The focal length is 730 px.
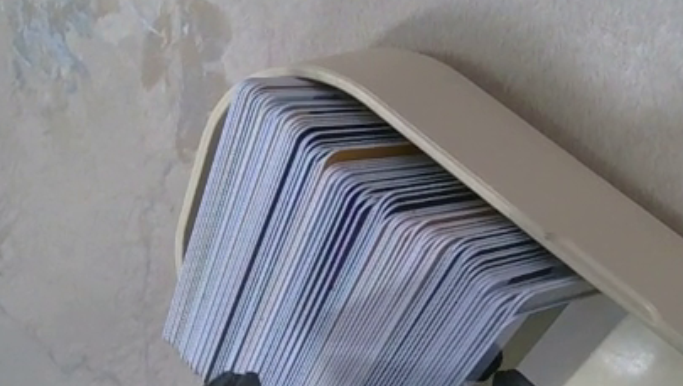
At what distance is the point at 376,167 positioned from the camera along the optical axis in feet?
0.47

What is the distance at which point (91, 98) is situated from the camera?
279mm

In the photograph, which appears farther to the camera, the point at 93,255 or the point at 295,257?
the point at 93,255

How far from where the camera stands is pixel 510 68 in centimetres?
17.3

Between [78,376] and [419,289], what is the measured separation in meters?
0.27

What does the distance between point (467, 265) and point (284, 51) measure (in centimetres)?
10.8

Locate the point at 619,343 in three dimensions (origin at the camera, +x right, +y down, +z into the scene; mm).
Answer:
(69, 37, 172)

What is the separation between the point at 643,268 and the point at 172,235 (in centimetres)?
18.5

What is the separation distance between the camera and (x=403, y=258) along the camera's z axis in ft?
0.45

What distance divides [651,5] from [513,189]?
0.05m

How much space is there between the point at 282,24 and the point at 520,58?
73 millimetres

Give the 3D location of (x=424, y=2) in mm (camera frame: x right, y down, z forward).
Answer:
(21, -46, 182)

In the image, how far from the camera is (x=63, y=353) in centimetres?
35.9

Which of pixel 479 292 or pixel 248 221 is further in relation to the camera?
pixel 248 221

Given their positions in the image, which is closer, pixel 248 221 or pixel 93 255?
pixel 248 221

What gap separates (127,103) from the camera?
0.27m

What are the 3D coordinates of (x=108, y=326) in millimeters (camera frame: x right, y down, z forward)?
(-101, 59, 324)

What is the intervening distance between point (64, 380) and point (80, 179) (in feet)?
0.41

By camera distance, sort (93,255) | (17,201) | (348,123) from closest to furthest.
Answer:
(348,123), (93,255), (17,201)

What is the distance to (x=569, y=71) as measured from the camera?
16.4cm

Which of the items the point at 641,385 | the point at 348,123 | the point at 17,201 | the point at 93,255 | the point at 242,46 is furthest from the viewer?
the point at 17,201

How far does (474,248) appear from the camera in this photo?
13.2 centimetres

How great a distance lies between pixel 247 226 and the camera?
0.16 m
